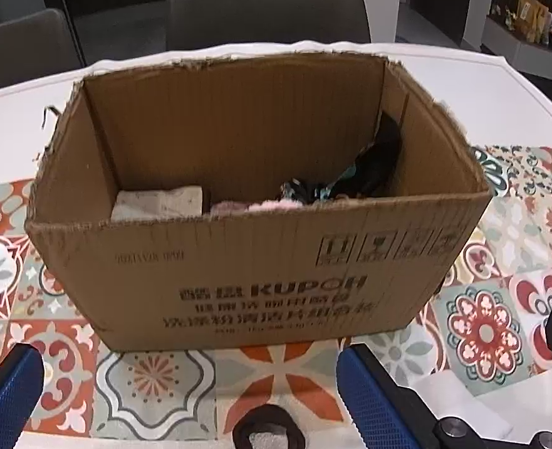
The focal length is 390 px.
1. Need the camera-distance difference: the folded pale cloth @ (157, 204) minus the black scrunchie @ (268, 446). Tell me briefly.
2.9 in more distance.
2. If I'm looking through this camera, how far away is point (192, 278)? Tell me briefly.
About 7.5 in.
3. What's the depth of the open cardboard box @ (257, 279) in this frame? Answer in a sentence.
It's roughly 7.8 in from the lens.
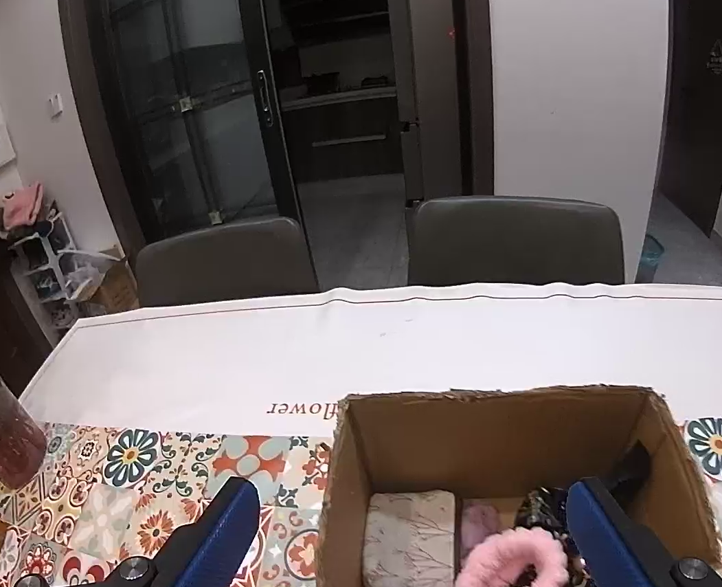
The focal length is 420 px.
4. Need the camera-distance difference: the grey printed pouch @ (410, 546) minus point (607, 508). Tell me briefly.
8.4 in more distance.
5. If I'm looking through this camera, how far away is the pink fluffy scrunchie @ (510, 570)? Tell me briefly.
About 10.1 in.
6. What's the depth of the open cardboard box @ (514, 436) in this frame? Answer in a sentence.
It's roughly 11.5 in from the lens.
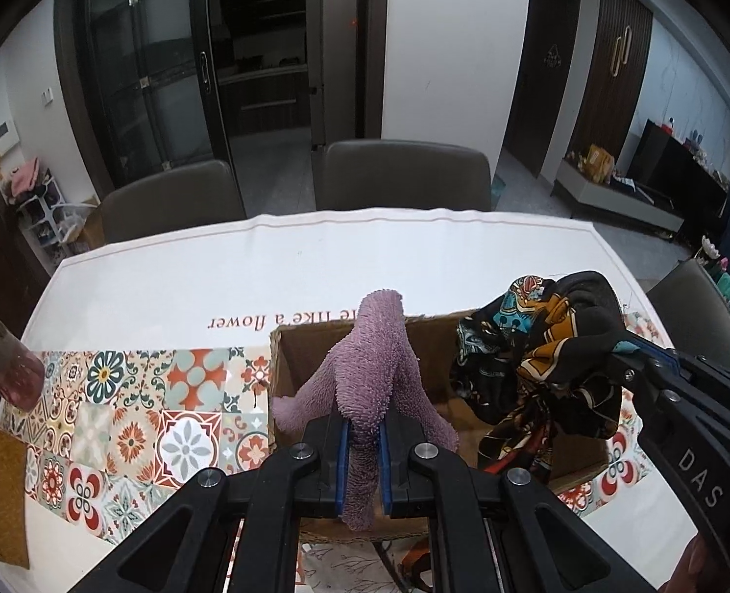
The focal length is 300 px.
7. Need the camera-distance difference: point (418, 134) minus the tiled tablecloth @ (136, 415). Tell me briefly.
36.3 in more distance.
8. If I'm looking through this camera, how far away is the purple towel @ (366, 371)? Tell me briefly.
About 4.1 in.
9. What's the depth of point (255, 157) in this frame? Answer in a sentence.
It's roughly 98.4 in from the lens.
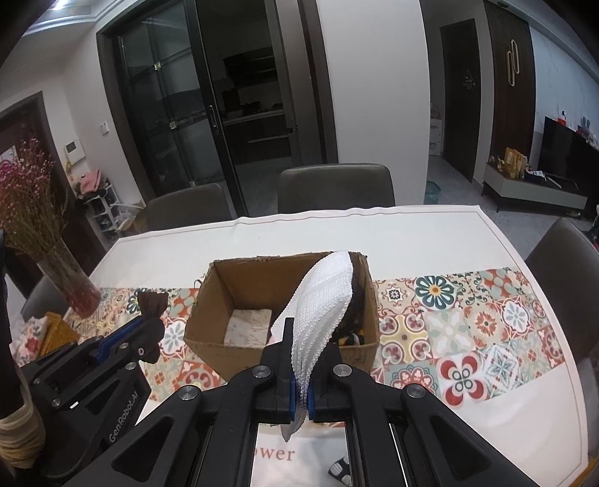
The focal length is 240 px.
10. If I'm looking through this camera, how far away is point (445, 385)? Tell me briefly.
About 11.1 in.
11. What's the depth of point (483, 174) in this frame? Answer in a sentence.
It's roughly 80.8 in from the lens.
